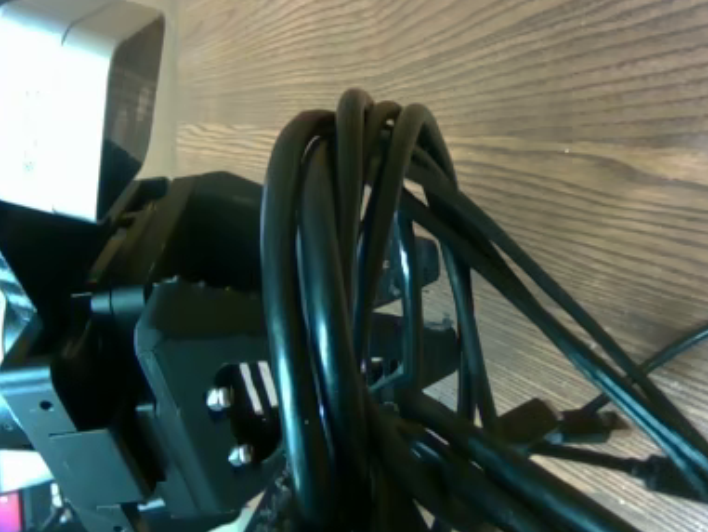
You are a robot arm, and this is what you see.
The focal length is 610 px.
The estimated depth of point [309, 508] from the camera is 7.6 centimetres.
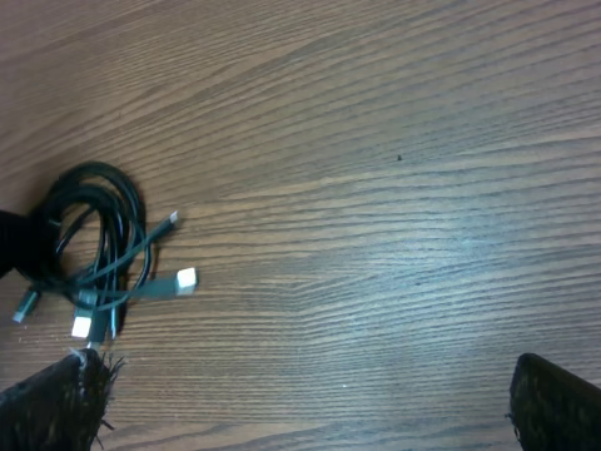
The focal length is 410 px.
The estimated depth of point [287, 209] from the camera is 29.9 centimetres.
